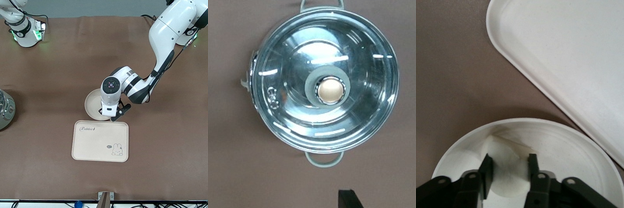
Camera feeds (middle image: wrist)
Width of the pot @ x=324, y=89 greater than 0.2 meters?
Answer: yes
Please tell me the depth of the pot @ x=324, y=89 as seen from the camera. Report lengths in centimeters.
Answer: 45.4
